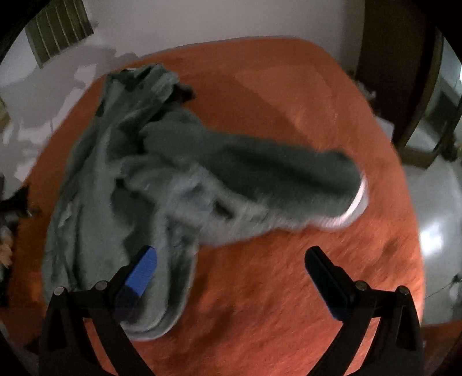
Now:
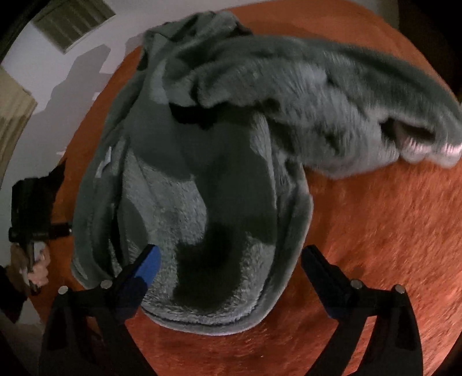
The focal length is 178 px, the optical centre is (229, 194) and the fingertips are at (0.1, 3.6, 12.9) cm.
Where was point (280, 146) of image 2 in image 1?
[176, 223]
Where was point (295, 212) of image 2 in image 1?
[182, 268]
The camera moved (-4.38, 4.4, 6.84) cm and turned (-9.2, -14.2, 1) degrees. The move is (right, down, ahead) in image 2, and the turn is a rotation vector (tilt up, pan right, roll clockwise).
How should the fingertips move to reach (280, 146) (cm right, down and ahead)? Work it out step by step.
In image 1: (176, 223)
Lens distortion: too large to triangulate
Depth ≈ 12.6 cm
Right of the camera ≈ 3.8 cm
Down from the camera ≈ -3.5 cm
Offset = (right, down, depth) − fingertips = (3.8, -3.5, 12.6) − (0.1, 3.6, 12.9) = (3.7, -7.1, -0.3) cm
Would closing now pinch that exact spot? no
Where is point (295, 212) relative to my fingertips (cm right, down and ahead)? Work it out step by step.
In image 1: (182, 268)
Lens distortion: too large to triangulate
Depth ≈ 11.3 cm
Right of the camera ≈ 4.4 cm
Down from the camera ≈ 1.2 cm
Offset = (right, down, depth) − fingertips = (4.4, 1.2, 11.3) − (0.1, 3.6, 12.9) = (4.3, -2.4, -1.6) cm
Would closing now pinch that exact spot? no
